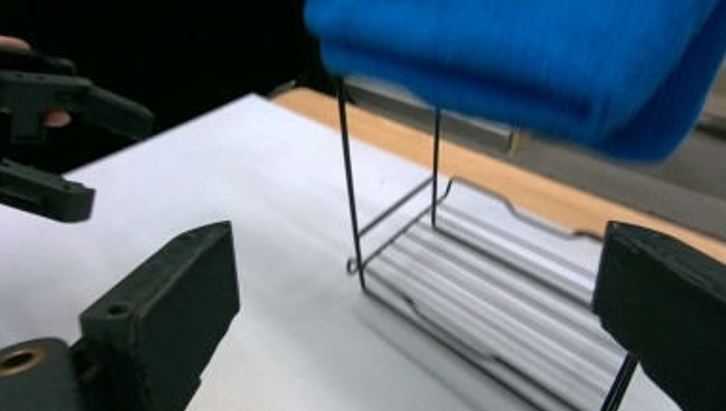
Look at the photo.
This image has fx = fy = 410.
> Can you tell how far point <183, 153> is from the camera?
0.57 m
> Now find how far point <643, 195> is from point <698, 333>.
1.57 m
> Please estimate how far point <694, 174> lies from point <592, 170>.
0.35 m
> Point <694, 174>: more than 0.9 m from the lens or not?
yes
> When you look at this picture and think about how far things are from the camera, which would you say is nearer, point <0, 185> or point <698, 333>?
point <698, 333>
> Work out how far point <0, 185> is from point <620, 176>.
1.66 m
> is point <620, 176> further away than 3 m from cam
no
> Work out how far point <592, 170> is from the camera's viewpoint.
1.49 m
